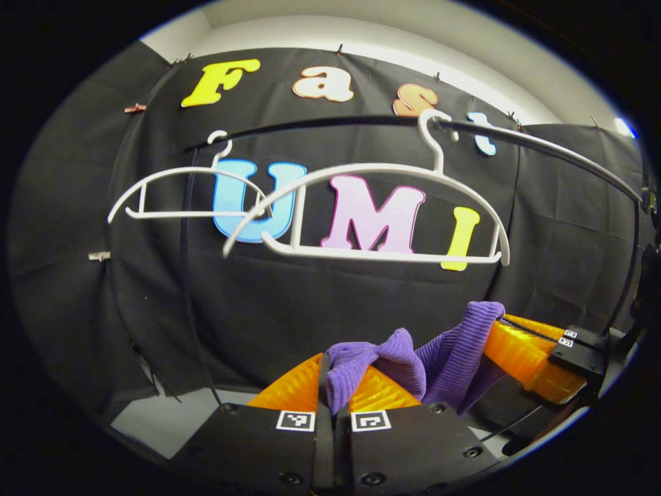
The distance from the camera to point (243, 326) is 74.2 cm.
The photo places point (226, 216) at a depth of 69.1 cm.
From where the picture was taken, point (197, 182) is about 65.7 cm away.
